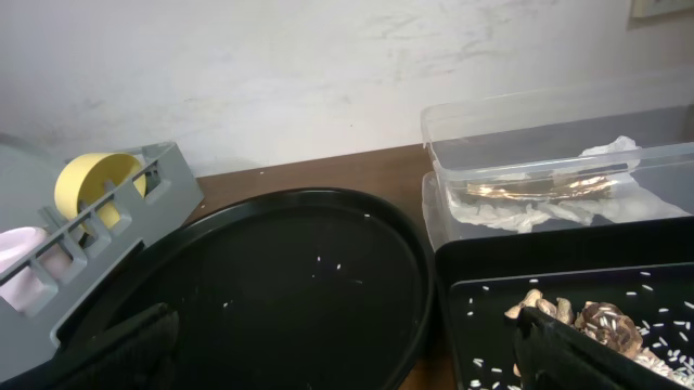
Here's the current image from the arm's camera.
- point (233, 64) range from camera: 57 cm.
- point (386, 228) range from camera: 41 cm.
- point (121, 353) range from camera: 7 cm.
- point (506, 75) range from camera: 54 cm.
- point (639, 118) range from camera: 51 cm.
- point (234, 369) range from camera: 29 cm.
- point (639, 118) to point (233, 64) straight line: 63 cm.
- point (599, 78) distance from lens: 53 cm.
